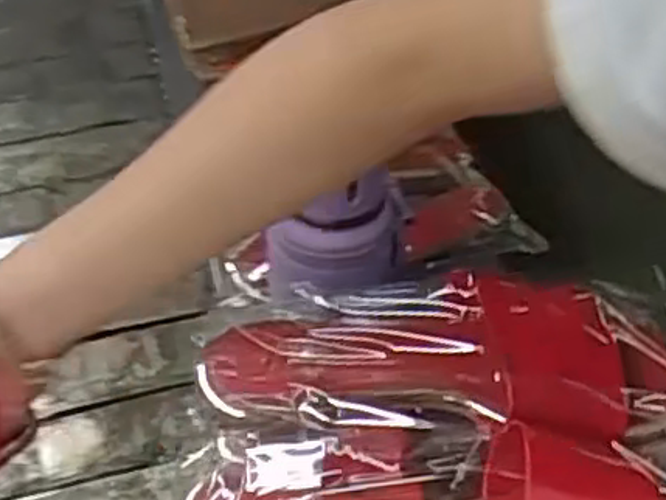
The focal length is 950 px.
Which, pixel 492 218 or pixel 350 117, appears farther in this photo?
pixel 492 218

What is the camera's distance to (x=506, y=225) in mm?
799

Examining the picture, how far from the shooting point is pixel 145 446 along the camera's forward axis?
2.344 feet

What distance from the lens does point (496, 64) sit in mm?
364

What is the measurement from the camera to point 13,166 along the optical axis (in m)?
0.957

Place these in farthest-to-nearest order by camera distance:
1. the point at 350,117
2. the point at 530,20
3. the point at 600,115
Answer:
the point at 350,117
the point at 530,20
the point at 600,115

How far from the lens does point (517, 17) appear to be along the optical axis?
349 millimetres

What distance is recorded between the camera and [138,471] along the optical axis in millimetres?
698

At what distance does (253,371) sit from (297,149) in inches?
4.23

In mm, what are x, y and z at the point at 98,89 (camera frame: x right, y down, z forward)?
(-250, -170, 1035)

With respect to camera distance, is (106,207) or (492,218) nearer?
(106,207)

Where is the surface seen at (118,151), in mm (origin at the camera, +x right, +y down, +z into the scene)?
(-213, -97, 958)

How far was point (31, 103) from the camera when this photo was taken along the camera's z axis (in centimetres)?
101.6

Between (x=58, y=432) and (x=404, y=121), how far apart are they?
1.491ft

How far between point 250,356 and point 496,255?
359mm

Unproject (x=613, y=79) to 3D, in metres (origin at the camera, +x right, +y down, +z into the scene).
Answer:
(0.083, -0.050, 0.287)

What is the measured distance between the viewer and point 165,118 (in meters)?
0.995

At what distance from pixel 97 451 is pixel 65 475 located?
1.13 inches

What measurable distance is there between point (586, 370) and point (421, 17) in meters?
0.172

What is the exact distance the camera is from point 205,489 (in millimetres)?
383

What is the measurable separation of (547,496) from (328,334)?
0.131 meters

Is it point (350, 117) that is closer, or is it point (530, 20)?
point (530, 20)

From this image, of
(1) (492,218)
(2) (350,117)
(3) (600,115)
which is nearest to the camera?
(3) (600,115)
